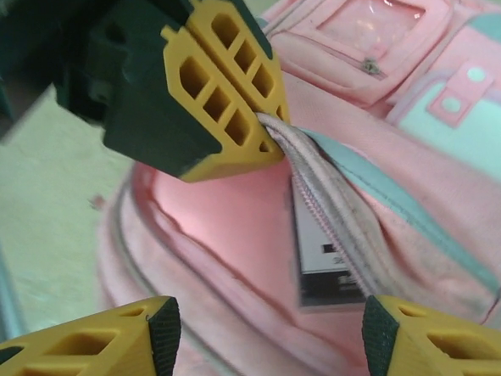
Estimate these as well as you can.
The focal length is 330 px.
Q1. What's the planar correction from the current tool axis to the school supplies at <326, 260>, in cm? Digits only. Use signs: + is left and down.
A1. (-2.8, 3.9)

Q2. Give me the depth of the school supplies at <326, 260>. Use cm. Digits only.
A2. 18.0

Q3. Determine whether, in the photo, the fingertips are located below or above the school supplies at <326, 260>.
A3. below

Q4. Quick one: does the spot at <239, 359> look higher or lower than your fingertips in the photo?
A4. lower

